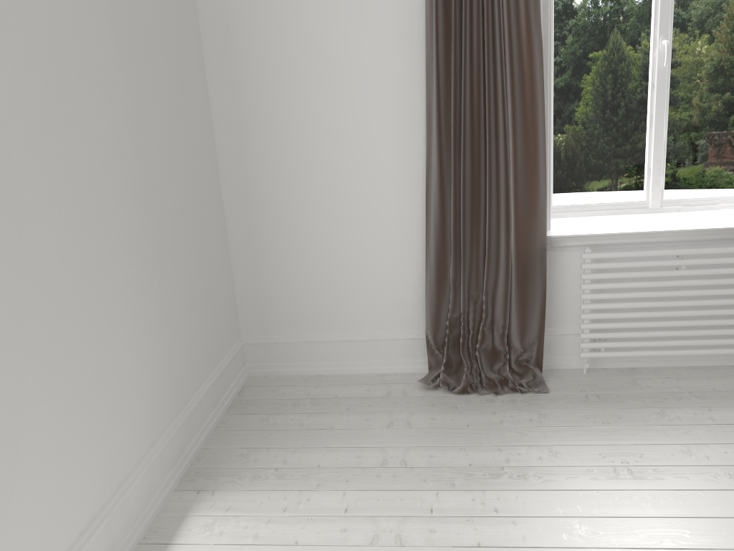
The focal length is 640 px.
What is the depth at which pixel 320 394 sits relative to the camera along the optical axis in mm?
3006

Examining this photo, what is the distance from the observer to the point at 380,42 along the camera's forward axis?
278 cm

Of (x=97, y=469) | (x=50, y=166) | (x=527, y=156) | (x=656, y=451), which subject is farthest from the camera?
(x=527, y=156)

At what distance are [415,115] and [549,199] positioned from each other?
73 centimetres

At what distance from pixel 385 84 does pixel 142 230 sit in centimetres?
127

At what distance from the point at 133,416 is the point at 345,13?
1.86 meters

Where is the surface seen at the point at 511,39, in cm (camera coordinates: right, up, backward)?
(59, 96, -260)

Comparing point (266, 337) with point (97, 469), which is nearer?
point (97, 469)

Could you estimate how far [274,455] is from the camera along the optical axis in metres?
2.51

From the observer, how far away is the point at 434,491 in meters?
2.21

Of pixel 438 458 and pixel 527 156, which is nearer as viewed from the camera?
pixel 438 458

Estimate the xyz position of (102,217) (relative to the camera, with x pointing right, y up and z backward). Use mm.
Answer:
(-815, 180, -1961)

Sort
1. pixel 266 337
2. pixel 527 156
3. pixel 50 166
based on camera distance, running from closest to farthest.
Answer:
pixel 50 166 → pixel 527 156 → pixel 266 337

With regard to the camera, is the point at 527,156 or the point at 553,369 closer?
the point at 527,156

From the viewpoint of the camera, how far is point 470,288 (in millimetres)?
2934

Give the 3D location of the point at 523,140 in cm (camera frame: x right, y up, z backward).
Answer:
(67, 57, -271)

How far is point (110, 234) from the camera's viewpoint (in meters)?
2.00

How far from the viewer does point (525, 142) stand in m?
2.71

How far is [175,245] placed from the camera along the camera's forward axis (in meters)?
2.49

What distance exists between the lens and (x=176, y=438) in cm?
240

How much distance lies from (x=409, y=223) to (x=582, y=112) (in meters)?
1.02

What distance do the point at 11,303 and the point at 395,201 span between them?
179 centimetres

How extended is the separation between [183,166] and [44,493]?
139cm
